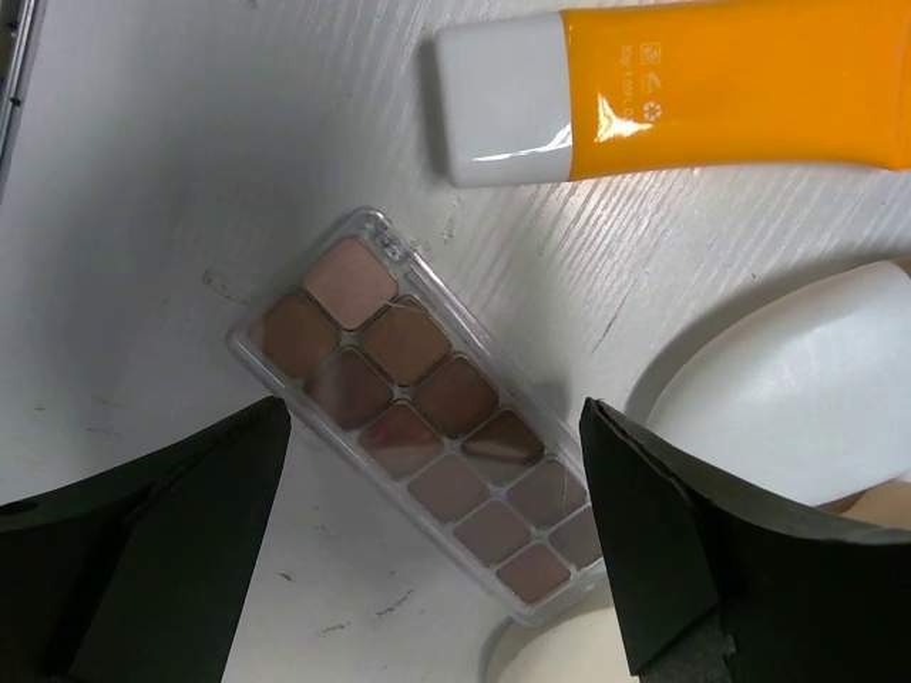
If the orange tube slides right in the image, does the sideways gap between it and the square compact get smaller? Return JSON. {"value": "no"}
Cutting a strip off one side of this photo to lose the orange tube but keep the square compact, which side should I cut, right or left? Return JSON. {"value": "right"}
Pushing a blind up over this picture from the bottom, which disappears first: the orange tube or the square compact? Return JSON. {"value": "the square compact"}
